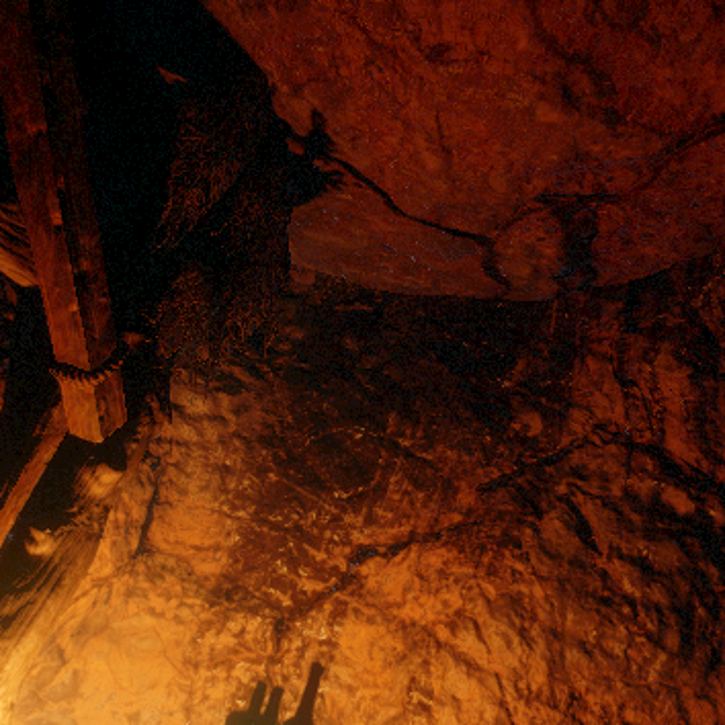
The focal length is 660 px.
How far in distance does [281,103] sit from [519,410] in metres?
2.33

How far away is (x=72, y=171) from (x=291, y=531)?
2813 mm

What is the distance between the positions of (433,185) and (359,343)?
157cm

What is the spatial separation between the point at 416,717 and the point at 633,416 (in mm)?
1991

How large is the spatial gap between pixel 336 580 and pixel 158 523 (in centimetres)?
121

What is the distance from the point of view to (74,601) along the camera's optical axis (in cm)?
369

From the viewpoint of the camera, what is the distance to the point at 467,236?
375 cm

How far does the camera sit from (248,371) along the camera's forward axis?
15.2ft

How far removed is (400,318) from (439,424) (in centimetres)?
83

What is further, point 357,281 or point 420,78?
point 357,281

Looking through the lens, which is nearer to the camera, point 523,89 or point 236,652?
point 523,89

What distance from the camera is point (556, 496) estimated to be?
3.80m

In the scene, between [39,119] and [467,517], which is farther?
[467,517]

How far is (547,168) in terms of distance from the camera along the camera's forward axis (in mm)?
3012

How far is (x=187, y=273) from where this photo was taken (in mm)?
3151

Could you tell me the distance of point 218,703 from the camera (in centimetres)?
399

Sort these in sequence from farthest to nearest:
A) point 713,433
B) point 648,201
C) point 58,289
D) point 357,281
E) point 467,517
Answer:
point 357,281, point 467,517, point 713,433, point 648,201, point 58,289

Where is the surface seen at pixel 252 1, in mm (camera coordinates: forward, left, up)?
(2740, 465, 1534)

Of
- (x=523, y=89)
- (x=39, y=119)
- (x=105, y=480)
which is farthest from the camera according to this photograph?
(x=105, y=480)

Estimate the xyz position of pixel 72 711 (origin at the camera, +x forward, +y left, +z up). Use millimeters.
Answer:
(3989, 1757, -2110)

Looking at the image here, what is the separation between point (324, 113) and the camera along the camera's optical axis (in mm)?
3164

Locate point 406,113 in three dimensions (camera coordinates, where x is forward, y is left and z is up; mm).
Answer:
(2950, -198, 1131)

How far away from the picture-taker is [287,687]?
3.97m
